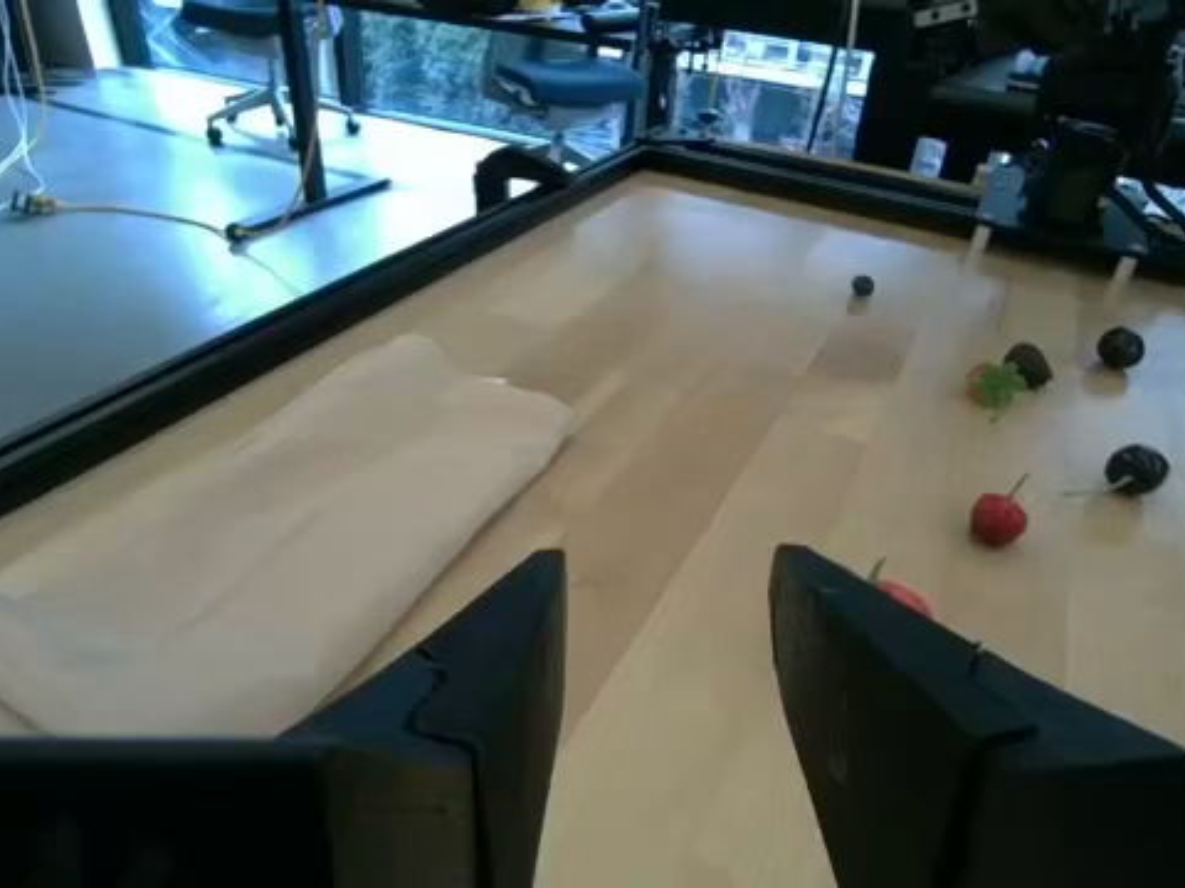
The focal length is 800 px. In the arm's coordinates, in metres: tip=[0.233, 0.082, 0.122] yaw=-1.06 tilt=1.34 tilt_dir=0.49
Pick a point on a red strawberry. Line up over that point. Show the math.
Red strawberry: at (998, 519)
Where the gripper would land: below the picture
Offset right in the picture ≈ 0.171 m
Offset up in the picture ≈ 0.185 m
Picture right, in the arm's axes = (cos(yaw), sin(yaw)) = (cos(-1.06), sin(-1.06)) = (0.489, -0.872)
Picture up, in the arm's axes = (-sin(yaw), cos(yaw)) = (0.872, 0.489)
Move = offset right · picture right + offset up · picture up = 0.171 · (0.489, -0.872) + 0.185 · (0.872, 0.489) = (0.245, -0.059) m
Goal = tip + move = (0.233, 0.082) + (0.245, -0.059) = (0.478, 0.023) m
Distance to move = √(0.245² + (-0.059)²) = 0.252 m
Lined up already (within 0.02 m)? 0.252 ≥ 0.02, so no
